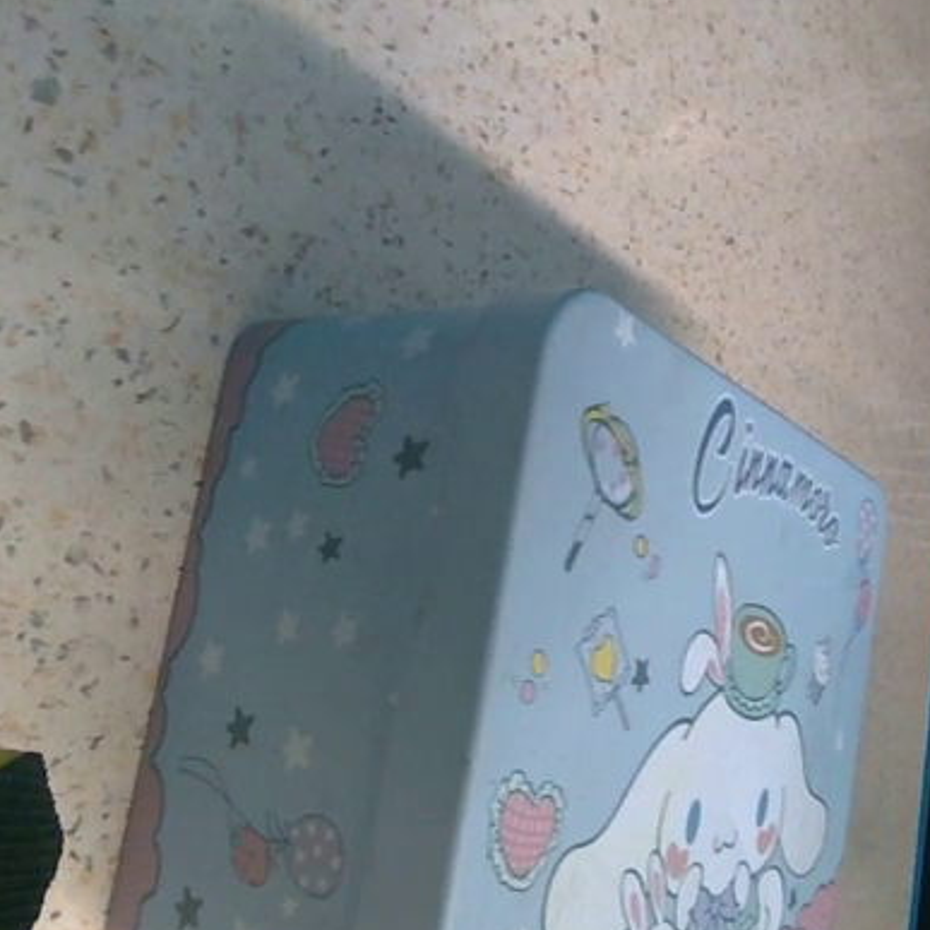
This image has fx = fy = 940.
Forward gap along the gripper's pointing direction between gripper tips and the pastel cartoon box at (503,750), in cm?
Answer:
2.8 cm
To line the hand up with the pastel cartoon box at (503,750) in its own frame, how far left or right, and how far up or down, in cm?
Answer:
left 0.1 cm, down 2.0 cm
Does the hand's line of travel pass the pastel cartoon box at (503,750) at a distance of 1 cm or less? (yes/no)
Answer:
no
